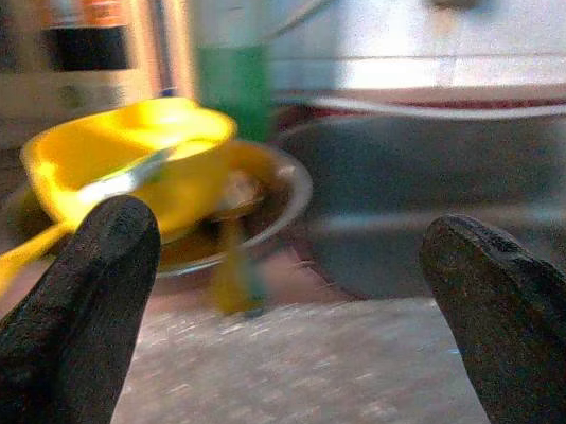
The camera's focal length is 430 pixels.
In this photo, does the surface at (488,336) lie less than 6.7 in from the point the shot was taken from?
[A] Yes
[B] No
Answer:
A
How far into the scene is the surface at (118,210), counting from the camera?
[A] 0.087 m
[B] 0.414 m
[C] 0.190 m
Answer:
A
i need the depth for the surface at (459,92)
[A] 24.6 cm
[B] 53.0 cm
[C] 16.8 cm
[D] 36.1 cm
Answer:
B
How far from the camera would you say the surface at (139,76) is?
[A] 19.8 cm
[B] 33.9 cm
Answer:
B
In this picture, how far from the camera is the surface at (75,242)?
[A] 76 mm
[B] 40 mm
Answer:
A
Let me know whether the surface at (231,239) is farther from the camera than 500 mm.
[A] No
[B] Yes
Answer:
A
